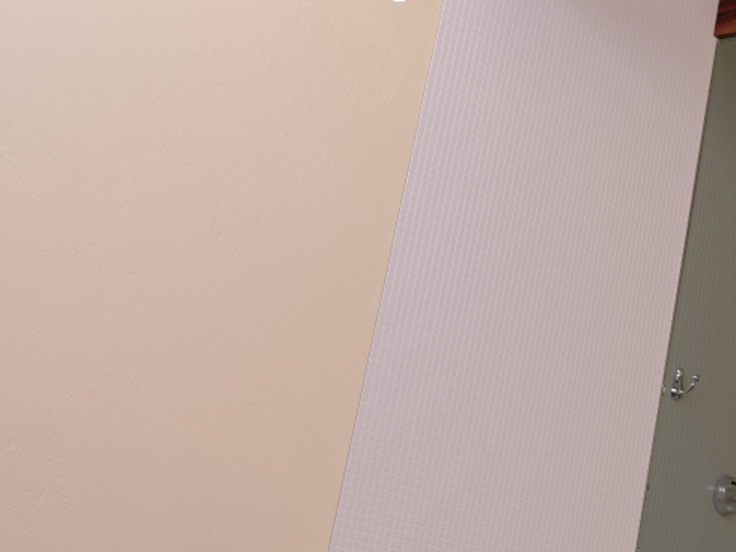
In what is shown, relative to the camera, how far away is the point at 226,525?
237cm

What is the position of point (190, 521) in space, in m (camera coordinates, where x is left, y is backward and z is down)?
(0.31, -2.31, 0.43)

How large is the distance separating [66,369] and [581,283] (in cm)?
144

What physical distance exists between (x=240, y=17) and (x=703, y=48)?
164cm

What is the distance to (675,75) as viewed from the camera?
3.51 m

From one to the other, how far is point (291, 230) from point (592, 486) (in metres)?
1.13

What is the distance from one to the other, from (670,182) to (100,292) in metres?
1.79

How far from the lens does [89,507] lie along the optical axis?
85.0 inches

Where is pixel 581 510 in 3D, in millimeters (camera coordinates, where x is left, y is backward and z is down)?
(-506, -3153, 557)

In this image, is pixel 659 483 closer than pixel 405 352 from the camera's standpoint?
No

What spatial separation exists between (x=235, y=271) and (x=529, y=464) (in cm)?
96

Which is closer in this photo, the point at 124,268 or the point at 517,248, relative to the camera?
the point at 124,268

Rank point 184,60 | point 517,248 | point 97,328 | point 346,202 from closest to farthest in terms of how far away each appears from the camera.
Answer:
point 97,328, point 184,60, point 346,202, point 517,248

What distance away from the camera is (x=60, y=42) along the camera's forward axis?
2154 millimetres

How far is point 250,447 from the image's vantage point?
241 cm

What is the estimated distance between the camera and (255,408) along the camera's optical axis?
242 cm

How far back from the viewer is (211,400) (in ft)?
7.70

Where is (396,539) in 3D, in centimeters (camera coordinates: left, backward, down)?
(-6, -269, 53)

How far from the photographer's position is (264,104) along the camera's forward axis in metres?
2.46

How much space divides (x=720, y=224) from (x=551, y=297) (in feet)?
2.08

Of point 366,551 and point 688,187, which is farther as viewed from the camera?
point 688,187

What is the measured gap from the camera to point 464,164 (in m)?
2.87

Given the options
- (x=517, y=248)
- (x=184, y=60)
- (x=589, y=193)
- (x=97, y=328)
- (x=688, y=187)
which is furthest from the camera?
(x=688, y=187)
